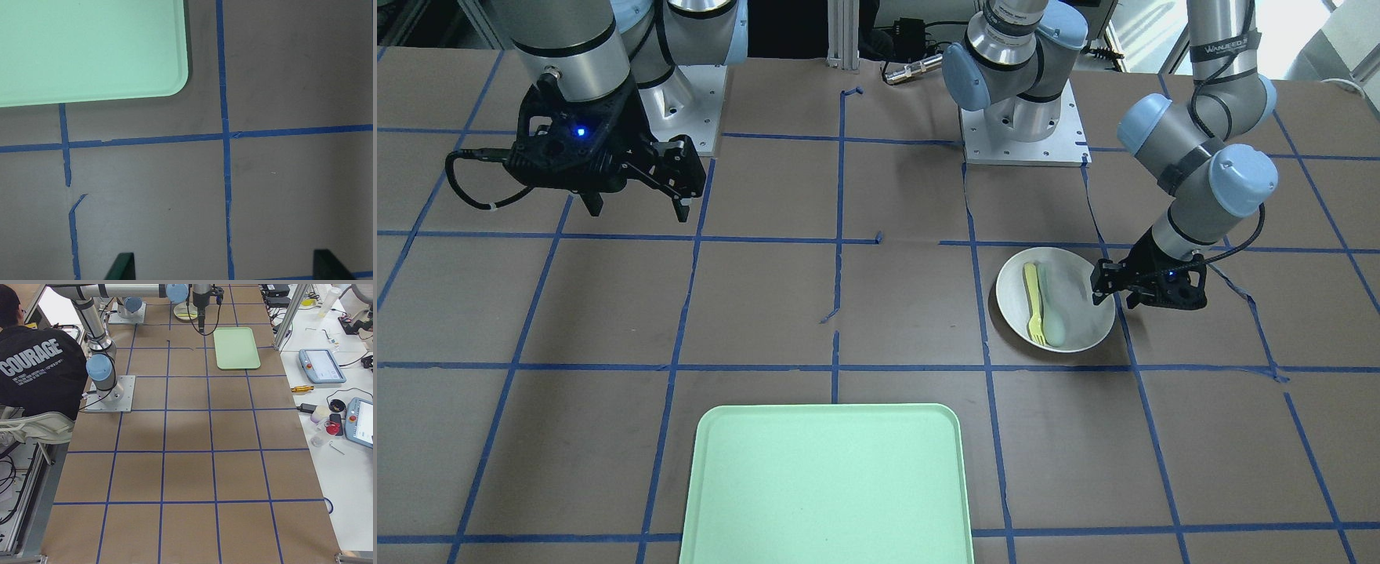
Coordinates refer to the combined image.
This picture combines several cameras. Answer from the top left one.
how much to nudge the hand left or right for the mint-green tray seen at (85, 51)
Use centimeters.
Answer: Taken left-right from the claw, the mint-green tray seen at (85, 51) is located 18.2 cm left.
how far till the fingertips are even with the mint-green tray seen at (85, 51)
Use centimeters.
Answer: The forward offset of the mint-green tray seen at (85, 51) from the gripper's fingertips along the gripper's axis is 28.5 cm.
